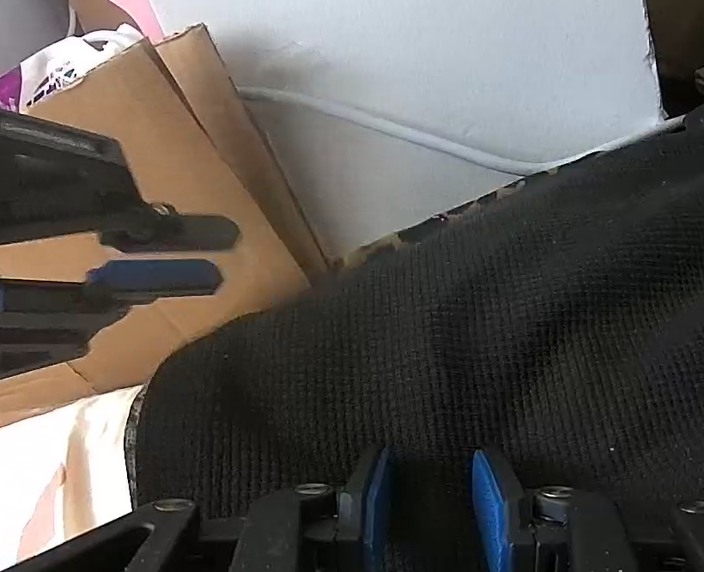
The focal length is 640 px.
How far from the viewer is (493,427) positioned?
0.503ft

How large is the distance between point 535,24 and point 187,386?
0.234 m

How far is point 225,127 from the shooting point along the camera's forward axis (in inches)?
12.11

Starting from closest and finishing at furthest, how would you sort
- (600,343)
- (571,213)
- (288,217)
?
1. (600,343)
2. (571,213)
3. (288,217)

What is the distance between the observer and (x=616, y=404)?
0.158 metres

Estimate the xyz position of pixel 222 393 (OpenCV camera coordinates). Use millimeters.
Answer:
(-35, 28, 169)

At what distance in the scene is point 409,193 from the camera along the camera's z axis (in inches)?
13.54

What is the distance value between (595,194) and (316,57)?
15.9 centimetres

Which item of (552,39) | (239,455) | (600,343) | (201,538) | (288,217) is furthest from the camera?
(288,217)

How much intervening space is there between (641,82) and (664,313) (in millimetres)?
171

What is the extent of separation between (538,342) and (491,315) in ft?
0.055

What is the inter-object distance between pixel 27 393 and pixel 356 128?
375 mm

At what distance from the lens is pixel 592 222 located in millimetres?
210

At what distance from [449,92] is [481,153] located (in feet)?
0.122

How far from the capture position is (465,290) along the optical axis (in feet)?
0.646

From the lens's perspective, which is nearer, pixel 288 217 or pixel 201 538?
pixel 201 538

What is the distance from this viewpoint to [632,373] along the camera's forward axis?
0.166 metres

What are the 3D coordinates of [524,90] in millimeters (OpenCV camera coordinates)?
(85, -100, 305)

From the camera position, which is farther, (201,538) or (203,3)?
(203,3)

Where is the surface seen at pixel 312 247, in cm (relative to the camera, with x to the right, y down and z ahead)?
(-2.2, -2.1, 36.0)

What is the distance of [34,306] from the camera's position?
176mm

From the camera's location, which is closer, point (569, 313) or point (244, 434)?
point (244, 434)

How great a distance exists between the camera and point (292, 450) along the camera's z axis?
152mm
